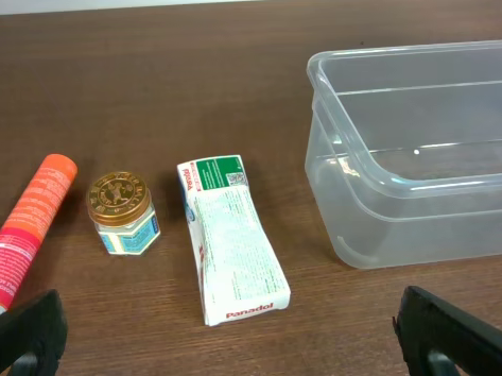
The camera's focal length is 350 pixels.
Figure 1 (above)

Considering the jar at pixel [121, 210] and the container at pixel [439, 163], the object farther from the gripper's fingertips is the container.
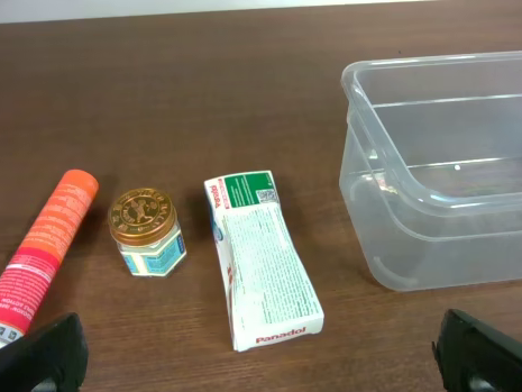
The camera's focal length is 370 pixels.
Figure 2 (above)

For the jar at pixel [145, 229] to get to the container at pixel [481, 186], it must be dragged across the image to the right.
